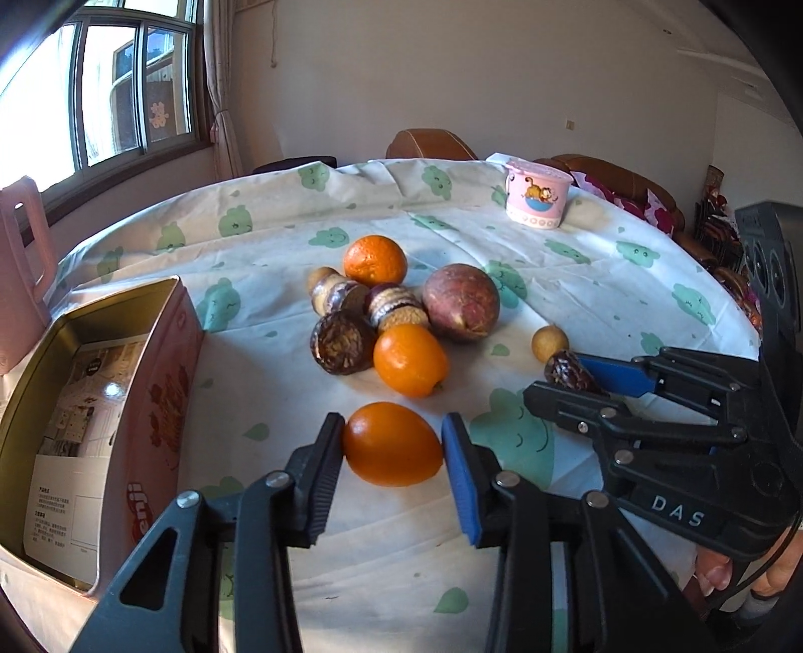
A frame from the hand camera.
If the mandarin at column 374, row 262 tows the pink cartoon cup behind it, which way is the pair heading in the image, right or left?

left

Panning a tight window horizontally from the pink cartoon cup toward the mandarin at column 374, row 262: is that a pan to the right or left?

left

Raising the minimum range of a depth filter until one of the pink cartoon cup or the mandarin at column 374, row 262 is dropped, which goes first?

the mandarin

